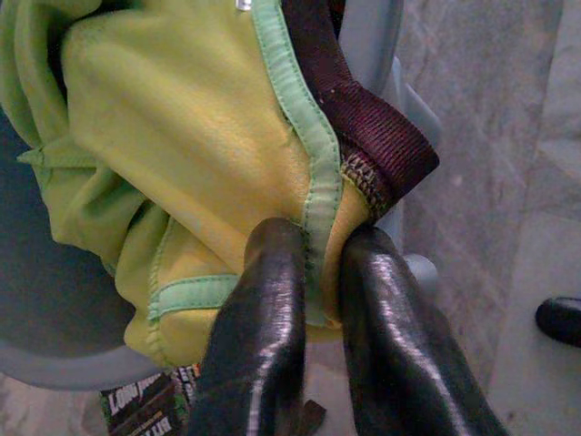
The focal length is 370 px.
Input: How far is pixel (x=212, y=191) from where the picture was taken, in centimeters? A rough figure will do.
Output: 11 cm.
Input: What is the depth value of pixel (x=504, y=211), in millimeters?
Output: 606 mm.
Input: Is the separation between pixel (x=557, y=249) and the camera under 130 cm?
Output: Yep.
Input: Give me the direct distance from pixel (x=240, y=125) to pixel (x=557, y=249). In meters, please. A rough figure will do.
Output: 0.65 m.
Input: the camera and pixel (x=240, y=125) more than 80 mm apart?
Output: Yep.
